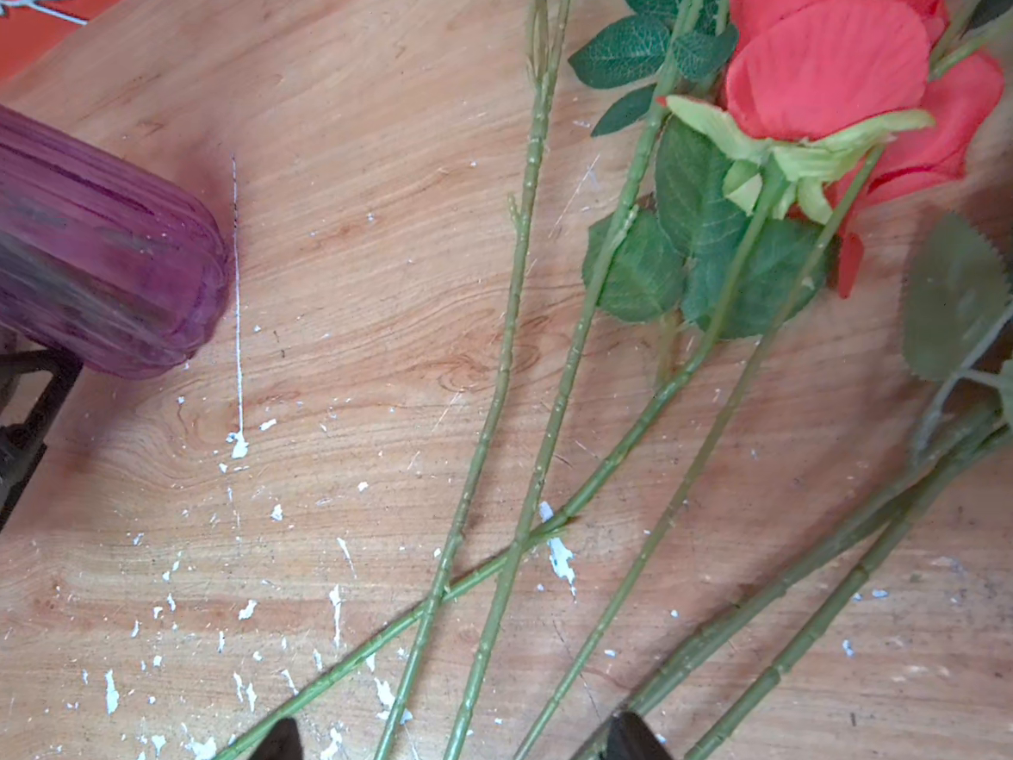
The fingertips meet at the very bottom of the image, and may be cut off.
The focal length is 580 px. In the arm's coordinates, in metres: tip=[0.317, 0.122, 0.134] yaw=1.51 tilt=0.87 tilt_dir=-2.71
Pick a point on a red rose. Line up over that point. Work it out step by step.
Red rose: pixel (832, 48)
Where the gripper would land: (622, 662)
Error right in the picture ≈ 0.082 m
Error up in the picture ≈ 0.159 m
Picture right, in the arm's axes = (cos(yaw), sin(yaw)) = (cos(1.51), sin(1.51)) = (0.061, 0.998)
Picture up, in the arm's axes = (-sin(yaw), cos(yaw)) = (-0.998, 0.061)
Move = error right × picture right + error up × picture up = 0.082 × (0.061, 0.998) + 0.159 × (-0.998, 0.061) = (-0.154, 0.092) m
Goal = tip + move = (0.317, 0.122) + (-0.154, 0.092) = (0.163, 0.214) m
Length of the move = √((-0.154)² + 0.092²) = 0.179 m
Lined up before moving (within 0.02 m)? 0.179 ≥ 0.02, so no
